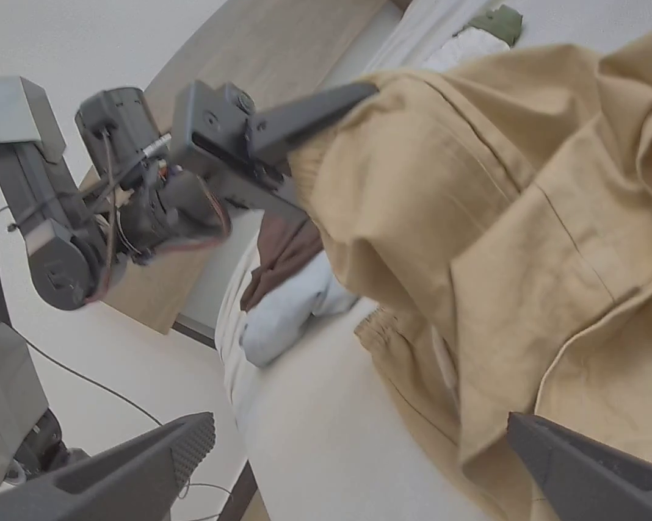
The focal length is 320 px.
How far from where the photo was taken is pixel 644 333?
8.7cm

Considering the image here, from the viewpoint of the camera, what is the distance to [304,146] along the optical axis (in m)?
0.163

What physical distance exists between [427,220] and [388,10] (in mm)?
1353

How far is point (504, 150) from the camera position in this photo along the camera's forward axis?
123 millimetres

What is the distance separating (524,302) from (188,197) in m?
0.181

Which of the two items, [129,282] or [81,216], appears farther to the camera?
[129,282]

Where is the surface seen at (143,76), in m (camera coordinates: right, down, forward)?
(-0.529, -0.516, 0.762)

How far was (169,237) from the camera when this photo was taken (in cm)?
20.0

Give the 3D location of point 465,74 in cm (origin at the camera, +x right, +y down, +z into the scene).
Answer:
(7.4, -10.2, 14.7)

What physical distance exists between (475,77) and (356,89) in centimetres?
6.7

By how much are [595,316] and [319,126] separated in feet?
0.489

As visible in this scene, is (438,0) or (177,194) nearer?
(177,194)

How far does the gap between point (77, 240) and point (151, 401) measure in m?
0.895

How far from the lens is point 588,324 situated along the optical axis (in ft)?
0.288

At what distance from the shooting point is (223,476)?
96.0cm

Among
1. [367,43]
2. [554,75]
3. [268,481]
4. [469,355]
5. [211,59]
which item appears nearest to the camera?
[469,355]

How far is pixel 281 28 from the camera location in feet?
2.731

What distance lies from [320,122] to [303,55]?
0.896 metres

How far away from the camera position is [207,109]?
0.149 meters

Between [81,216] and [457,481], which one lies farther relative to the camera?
[81,216]

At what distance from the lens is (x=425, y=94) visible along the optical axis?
121mm

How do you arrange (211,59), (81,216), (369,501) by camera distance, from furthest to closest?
1. (211,59)
2. (81,216)
3. (369,501)

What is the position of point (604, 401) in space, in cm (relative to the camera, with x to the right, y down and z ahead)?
(10.8, 5.7, 9.0)
